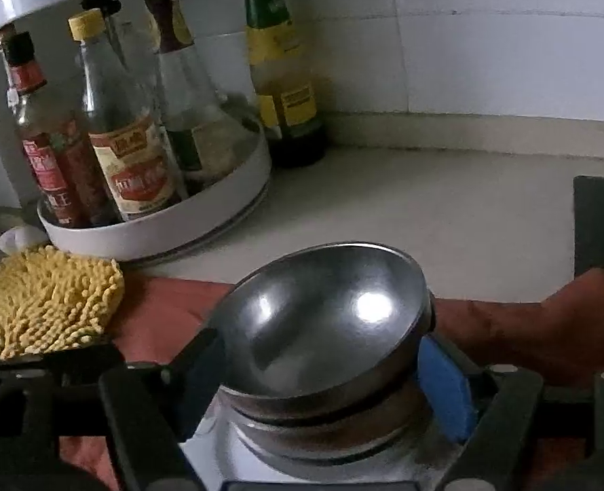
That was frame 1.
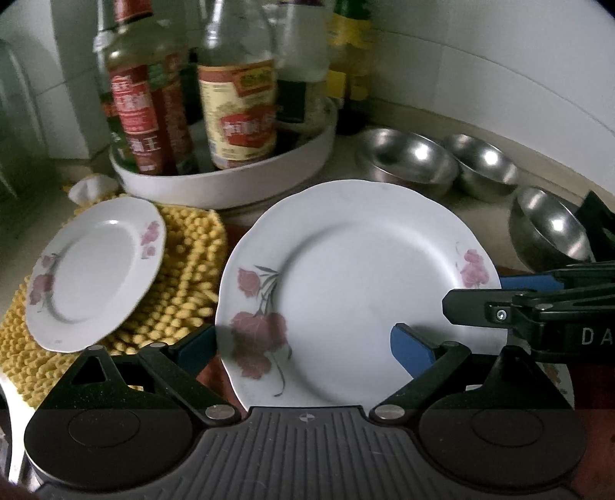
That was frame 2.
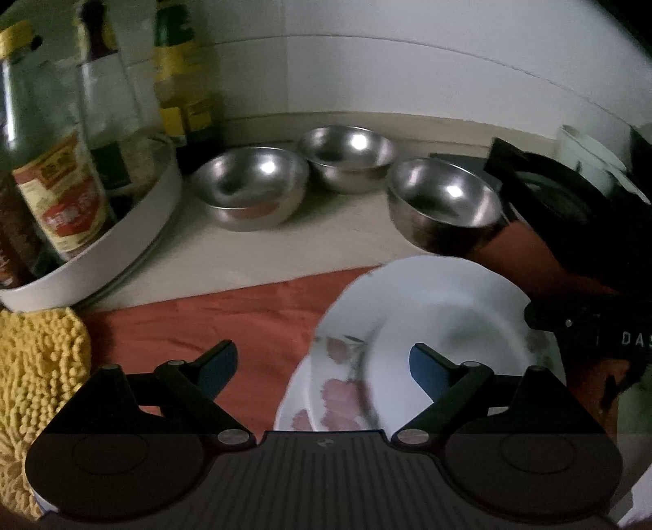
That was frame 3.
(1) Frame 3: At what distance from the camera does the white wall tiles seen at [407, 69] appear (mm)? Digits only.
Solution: 373
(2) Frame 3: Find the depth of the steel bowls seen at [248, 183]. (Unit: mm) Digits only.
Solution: 304
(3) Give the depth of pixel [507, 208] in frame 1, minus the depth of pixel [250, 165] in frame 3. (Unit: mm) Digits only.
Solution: 188
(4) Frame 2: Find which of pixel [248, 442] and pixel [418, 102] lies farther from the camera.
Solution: pixel [418, 102]
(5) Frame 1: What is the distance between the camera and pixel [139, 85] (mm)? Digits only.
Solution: 453
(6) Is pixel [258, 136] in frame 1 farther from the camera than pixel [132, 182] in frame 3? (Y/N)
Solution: Y
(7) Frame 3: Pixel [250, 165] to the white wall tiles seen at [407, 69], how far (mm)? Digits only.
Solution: 292
